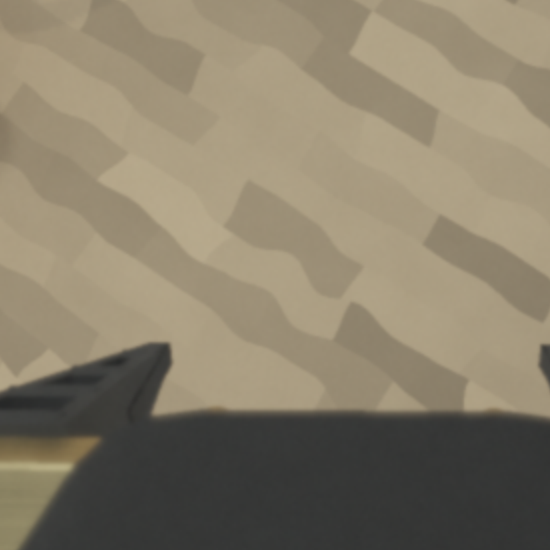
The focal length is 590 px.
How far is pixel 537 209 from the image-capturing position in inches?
9.78

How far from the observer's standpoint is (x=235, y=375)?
28.2 cm

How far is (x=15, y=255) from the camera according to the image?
0.993 feet

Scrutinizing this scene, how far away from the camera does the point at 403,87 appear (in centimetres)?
25.8

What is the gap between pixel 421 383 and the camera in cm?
26.4

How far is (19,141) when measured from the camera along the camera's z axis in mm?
299

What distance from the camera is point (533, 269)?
251 mm

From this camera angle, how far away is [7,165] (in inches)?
11.85
